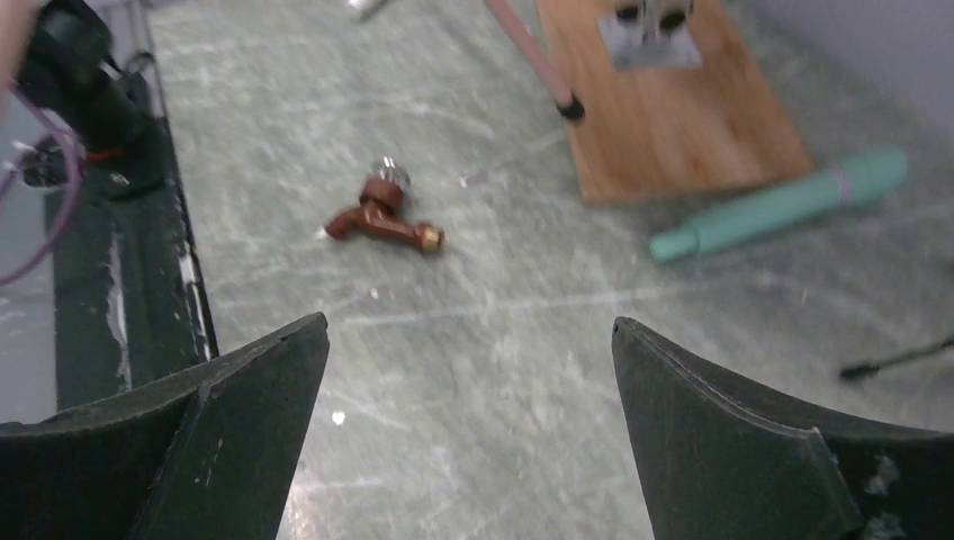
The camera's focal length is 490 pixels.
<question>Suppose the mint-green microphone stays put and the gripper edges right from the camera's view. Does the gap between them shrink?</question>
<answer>yes</answer>
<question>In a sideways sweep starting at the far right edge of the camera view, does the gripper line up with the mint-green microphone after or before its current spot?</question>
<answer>before</answer>
